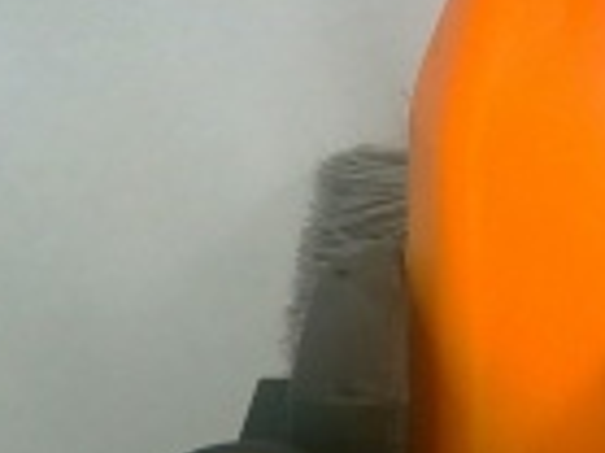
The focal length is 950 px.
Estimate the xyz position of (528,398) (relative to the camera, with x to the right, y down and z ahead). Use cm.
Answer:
(1.8, 1.4, 7.4)

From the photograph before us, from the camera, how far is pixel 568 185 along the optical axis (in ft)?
0.25

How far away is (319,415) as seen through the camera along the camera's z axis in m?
0.07

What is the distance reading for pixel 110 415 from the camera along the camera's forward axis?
154mm

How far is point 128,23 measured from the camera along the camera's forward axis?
0.18m

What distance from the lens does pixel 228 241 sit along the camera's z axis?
162 millimetres

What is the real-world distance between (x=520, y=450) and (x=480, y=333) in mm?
10

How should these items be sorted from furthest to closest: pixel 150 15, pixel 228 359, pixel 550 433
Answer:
pixel 150 15, pixel 228 359, pixel 550 433

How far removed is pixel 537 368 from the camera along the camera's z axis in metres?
0.07

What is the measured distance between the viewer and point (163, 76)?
17.6 cm

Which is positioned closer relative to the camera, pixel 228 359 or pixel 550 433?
pixel 550 433

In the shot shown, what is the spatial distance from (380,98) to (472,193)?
91 millimetres

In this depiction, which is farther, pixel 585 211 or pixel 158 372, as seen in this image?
pixel 158 372

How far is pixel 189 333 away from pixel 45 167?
4.1 centimetres

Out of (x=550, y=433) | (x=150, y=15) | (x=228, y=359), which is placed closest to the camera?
(x=550, y=433)

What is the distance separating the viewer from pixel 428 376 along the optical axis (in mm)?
79

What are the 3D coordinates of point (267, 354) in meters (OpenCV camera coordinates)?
(-0.005, 0.021, 0.153)

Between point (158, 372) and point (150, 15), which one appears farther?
point (150, 15)

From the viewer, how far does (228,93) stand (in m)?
0.17

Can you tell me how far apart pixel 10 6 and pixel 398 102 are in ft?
0.24

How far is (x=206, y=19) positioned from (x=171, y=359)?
62 millimetres

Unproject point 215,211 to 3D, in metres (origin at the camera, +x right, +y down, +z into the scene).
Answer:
(-0.014, -0.002, 0.164)
